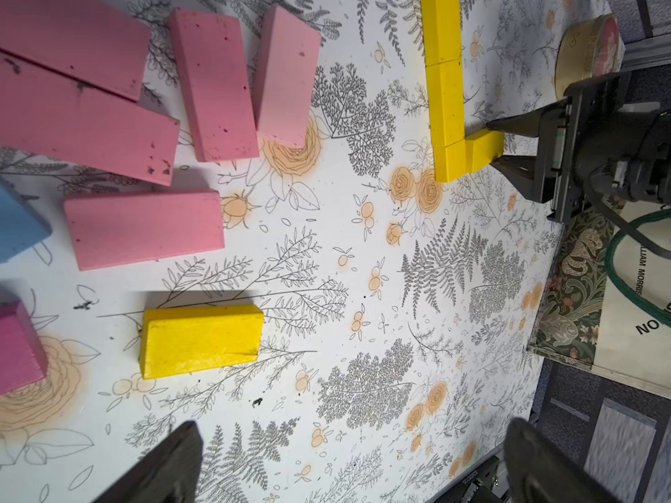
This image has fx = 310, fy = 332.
1. If the image is given a quarter turn clockwise, would the yellow brick at pixel (x=444, y=74) end up below or above the magenta block at pixel (x=208, y=42)?
below
2. Cropping in from just one edge, from which edge, top or bottom, would the yellow brick at pixel (x=444, y=74) survive longer than the yellow block at pixel (x=192, y=338)?
bottom
3. Which would a vertical shutter slit moving right-to-left across the frame expose last, the yellow brick at pixel (x=444, y=74) or the magenta block at pixel (x=208, y=42)?
the magenta block
4. To move the yellow block at pixel (x=192, y=338) toward the middle of the image, do I slide it right or left?
right
5. Is the sign of range_to(the yellow brick at pixel (x=444, y=74)) minus range_to(the yellow block at pixel (x=192, y=338)) negative or positive?
positive
